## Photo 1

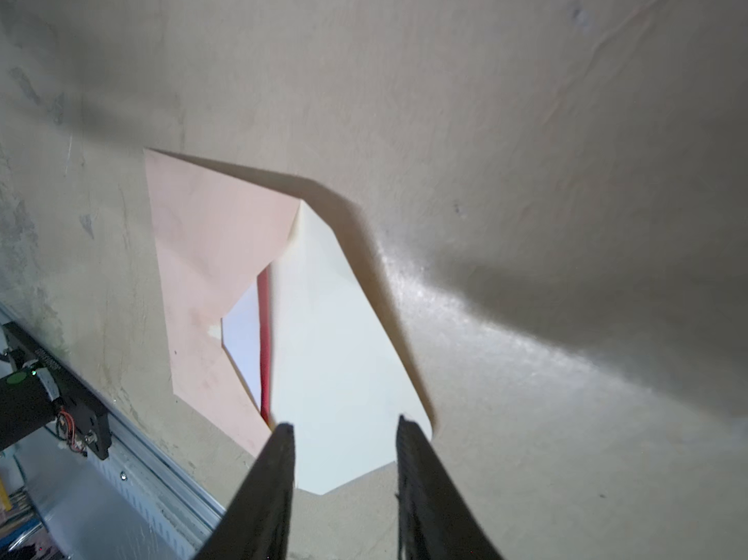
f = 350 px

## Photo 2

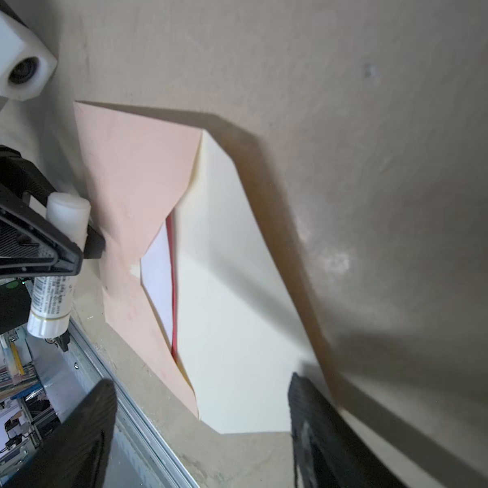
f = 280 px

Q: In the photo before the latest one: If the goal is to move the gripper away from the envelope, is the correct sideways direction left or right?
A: right
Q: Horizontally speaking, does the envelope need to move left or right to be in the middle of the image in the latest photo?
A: right
